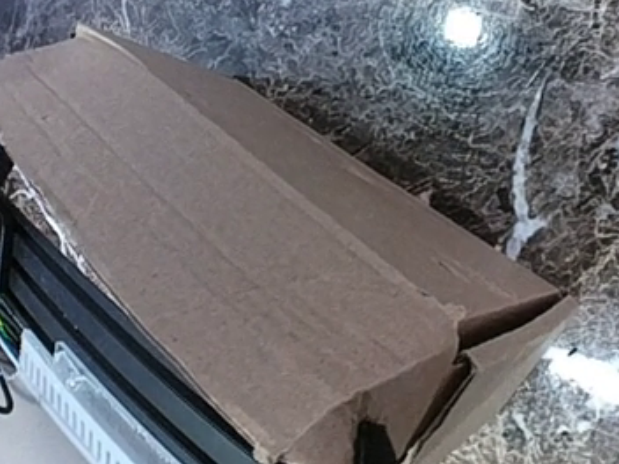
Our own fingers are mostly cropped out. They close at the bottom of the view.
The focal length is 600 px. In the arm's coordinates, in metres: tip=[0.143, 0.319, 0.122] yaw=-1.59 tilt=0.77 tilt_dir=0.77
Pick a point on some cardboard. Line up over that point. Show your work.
Cardboard: at (313, 297)
Going straight down, the gripper lands at: (410, 415)
Error right in the image ≈ -0.013 m
Error up in the image ≈ 0.025 m
Image right, in the arm's axes = (cos(yaw), sin(yaw)) = (cos(-1.59), sin(-1.59)) = (-0.019, -1.000)
Image up, in the arm's axes = (-sin(yaw), cos(yaw)) = (1.000, -0.019)
Move = error right × image right + error up × image up = -0.013 × (-0.019, -1.000) + 0.025 × (1.000, -0.019) = (0.025, 0.013) m
New position = tip + move = (0.143, 0.319) + (0.025, 0.013) = (0.168, 0.332) m
Length of the move = √(0.025² + 0.013²) = 0.028 m
Lined up already (within 0.02 m)? 0.028 ≥ 0.02, so no
